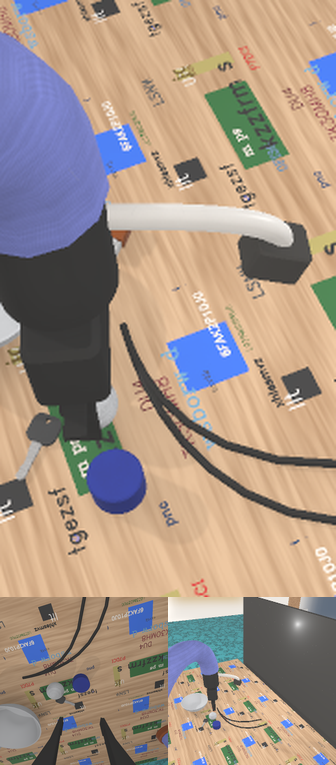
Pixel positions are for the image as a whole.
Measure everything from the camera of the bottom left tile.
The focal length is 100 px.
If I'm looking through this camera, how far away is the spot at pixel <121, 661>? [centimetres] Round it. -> 26 cm.
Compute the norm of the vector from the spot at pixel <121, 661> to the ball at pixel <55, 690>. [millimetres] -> It comes to 177 mm.
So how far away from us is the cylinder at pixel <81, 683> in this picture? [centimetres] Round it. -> It's roughly 24 cm from the lens.
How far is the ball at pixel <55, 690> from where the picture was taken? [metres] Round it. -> The camera is 0.23 m from the ball at pixel <55, 690>.
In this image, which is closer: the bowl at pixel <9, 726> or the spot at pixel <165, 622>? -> Should be the spot at pixel <165, 622>.
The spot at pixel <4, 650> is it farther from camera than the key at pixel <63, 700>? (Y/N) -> N
